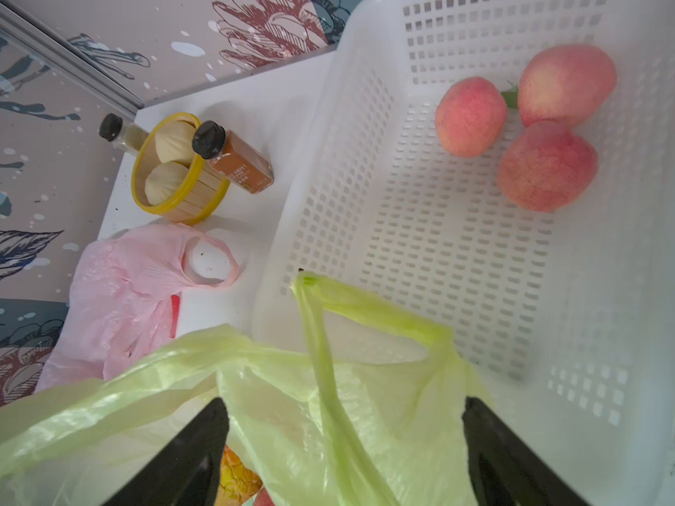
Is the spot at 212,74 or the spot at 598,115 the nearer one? The spot at 598,115.
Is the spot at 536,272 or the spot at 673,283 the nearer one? The spot at 673,283.
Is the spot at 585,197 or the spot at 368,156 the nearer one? The spot at 585,197.
